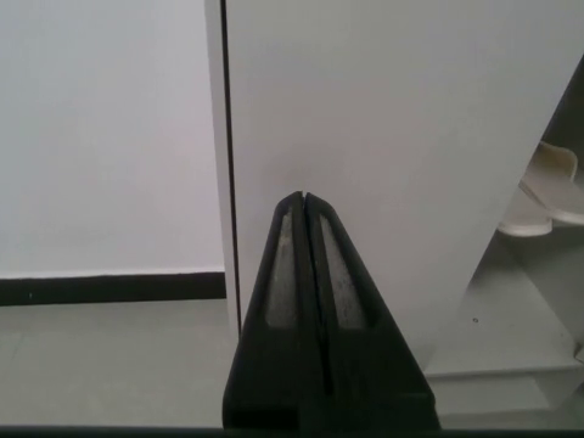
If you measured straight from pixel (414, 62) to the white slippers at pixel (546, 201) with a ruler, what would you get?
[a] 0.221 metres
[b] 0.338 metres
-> b
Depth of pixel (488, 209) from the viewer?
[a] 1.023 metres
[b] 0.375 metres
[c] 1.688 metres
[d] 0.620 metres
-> b
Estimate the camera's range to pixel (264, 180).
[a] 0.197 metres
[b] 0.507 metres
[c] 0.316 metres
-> c
